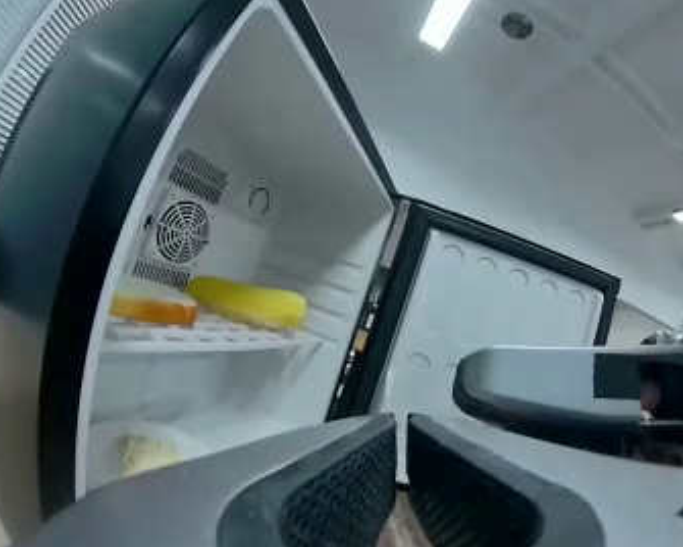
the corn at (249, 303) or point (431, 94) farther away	point (431, 94)
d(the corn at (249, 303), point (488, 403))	33cm
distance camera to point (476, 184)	283cm
